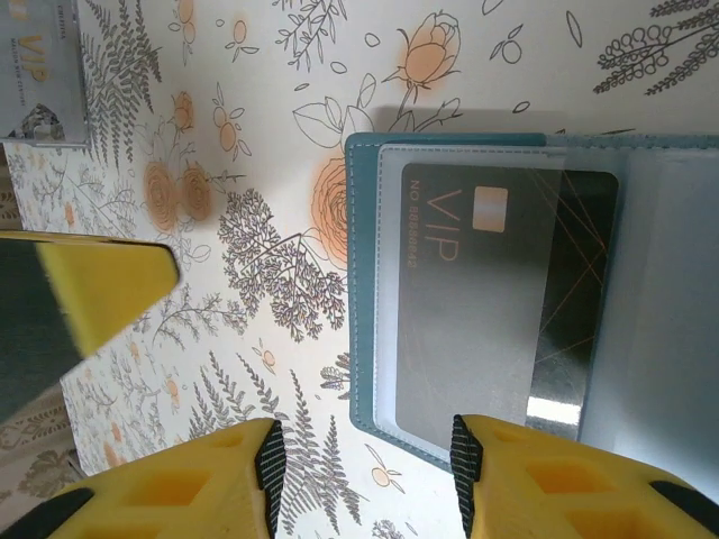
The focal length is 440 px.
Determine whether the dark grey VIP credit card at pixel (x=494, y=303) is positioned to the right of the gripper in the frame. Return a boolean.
True

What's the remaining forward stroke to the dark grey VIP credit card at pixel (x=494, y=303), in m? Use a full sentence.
The approach depth from the fingertips to the dark grey VIP credit card at pixel (x=494, y=303) is about 0.029 metres.

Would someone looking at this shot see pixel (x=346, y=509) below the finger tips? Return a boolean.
True.

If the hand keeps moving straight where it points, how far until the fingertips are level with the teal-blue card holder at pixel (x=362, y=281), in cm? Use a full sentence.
Ignoring sideways offset, the teal-blue card holder at pixel (x=362, y=281) is ahead of the fingertips along the gripper's axis by 5.9 centimetres.

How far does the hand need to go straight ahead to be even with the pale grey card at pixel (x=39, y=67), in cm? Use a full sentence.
The axial distance from the jaws to the pale grey card at pixel (x=39, y=67) is 23.5 centimetres.

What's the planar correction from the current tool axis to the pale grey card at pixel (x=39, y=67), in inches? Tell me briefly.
It's 8.0 inches left and 2.8 inches up.

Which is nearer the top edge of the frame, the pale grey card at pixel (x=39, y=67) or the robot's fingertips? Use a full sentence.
The pale grey card at pixel (x=39, y=67) is nearer the top of the frame than the robot's fingertips.

